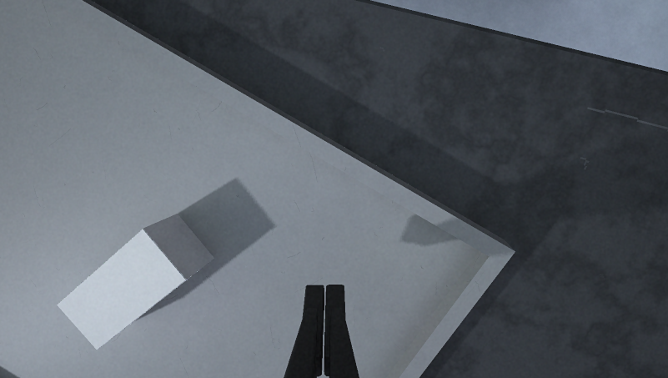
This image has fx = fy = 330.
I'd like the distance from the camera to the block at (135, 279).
15.1 cm
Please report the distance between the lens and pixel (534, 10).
75.4 cm
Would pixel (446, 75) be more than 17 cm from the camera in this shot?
No
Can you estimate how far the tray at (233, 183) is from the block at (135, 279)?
6.0 cm
